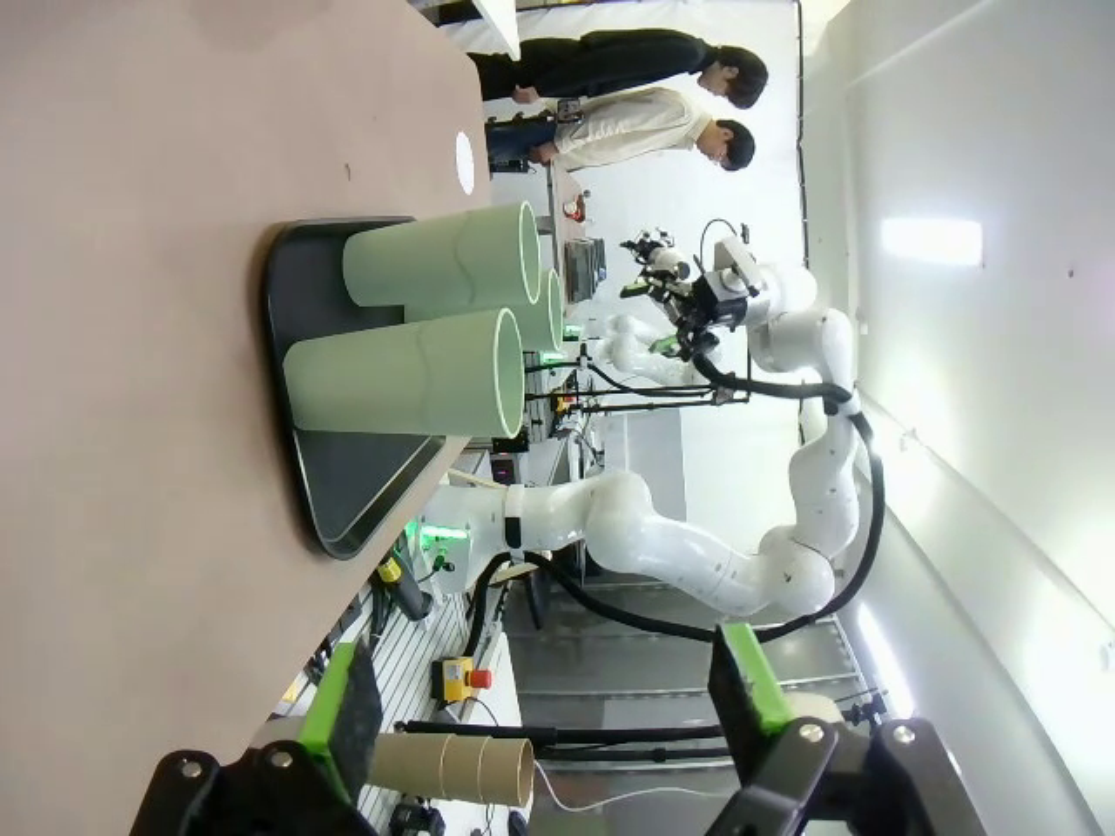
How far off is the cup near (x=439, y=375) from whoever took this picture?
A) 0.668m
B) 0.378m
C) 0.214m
B
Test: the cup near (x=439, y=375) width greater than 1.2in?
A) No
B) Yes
B
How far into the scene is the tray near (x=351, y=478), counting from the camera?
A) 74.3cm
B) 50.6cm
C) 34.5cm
B
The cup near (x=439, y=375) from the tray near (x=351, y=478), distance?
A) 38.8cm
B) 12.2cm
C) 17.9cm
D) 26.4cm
C
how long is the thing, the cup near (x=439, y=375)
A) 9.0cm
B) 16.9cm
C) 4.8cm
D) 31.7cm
B
